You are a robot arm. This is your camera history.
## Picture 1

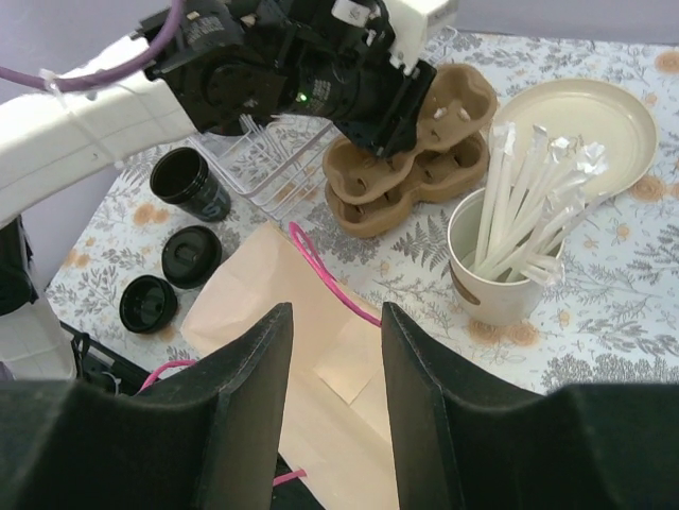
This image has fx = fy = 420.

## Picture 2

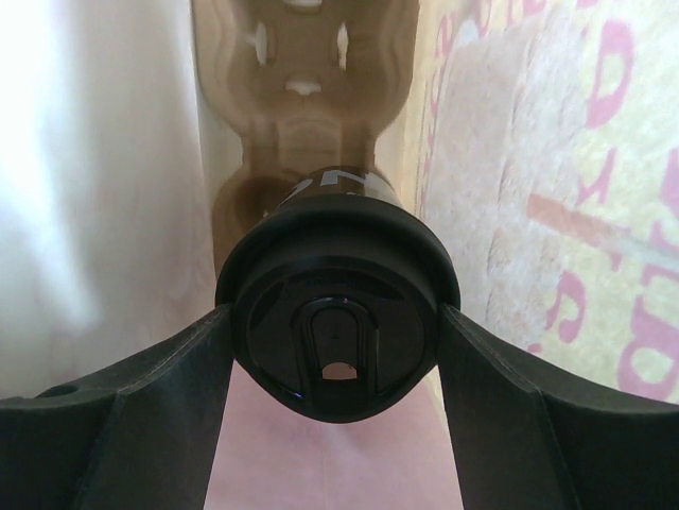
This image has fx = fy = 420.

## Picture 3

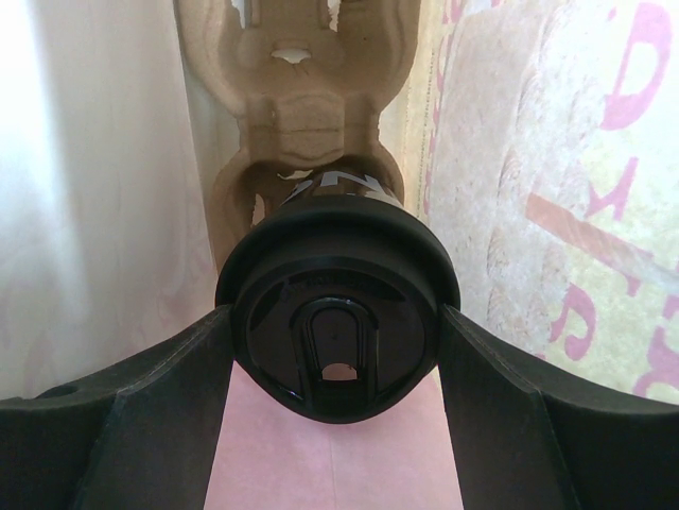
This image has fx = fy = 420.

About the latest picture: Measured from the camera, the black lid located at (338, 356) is 144 mm away.
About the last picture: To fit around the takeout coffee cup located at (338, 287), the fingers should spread 78 mm.
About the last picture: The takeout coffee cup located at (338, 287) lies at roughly 131 mm from the camera.
